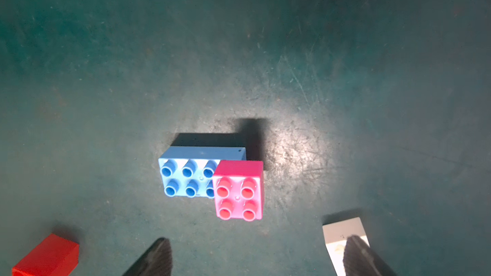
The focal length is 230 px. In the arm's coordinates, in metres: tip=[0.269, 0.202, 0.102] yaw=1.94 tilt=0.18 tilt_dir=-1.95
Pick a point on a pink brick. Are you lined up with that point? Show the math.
Pink brick: pixel (239, 190)
Spot straight below the gripper: (263, 173)
Error right in the image ≈ -0.015 m
Error up in the image ≈ -0.010 m
Image right, in the arm's axes = (cos(yaw), sin(yaw)) = (cos(1.94), sin(1.94)) = (-0.361, 0.933)
Image up, in the arm's axes = (-sin(yaw), cos(yaw)) = (-0.933, -0.361)
Move = error right * image right + error up * image up = -0.015 * (-0.361, 0.933) + (-0.010) * (-0.933, -0.361) = (0.015, -0.010) m
Goal = tip + move = (0.269, 0.202) + (0.015, -0.010) = (0.284, 0.192) m
Distance to move = sqrt(0.015^2 + (-0.010)^2) = 0.018 m
Lined up (within 0.02 m)? 0.018 < 0.02, so yes
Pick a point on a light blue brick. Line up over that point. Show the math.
Light blue brick: pixel (188, 175)
Spot straight below the gripper: (263, 173)
Error right in the image ≈ -0.056 m
Error up in the image ≈ -0.013 m
Image right, in the arm's axes = (cos(yaw), sin(yaw)) = (cos(1.94), sin(1.94)) = (-0.361, 0.933)
Image up, in the arm's axes = (-sin(yaw), cos(yaw)) = (-0.933, -0.361)
Move = error right * image right + error up * image up = -0.056 * (-0.361, 0.933) + (-0.013) * (-0.933, -0.361) = (0.032, -0.048) m
Goal = tip + move = (0.269, 0.202) + (0.032, -0.048) = (0.301, 0.154) m
Distance to move = sqrt(0.032^2 + (-0.048)^2) = 0.058 m
Lined up already (within 0.02 m)? 0.058 >= 0.02, so no
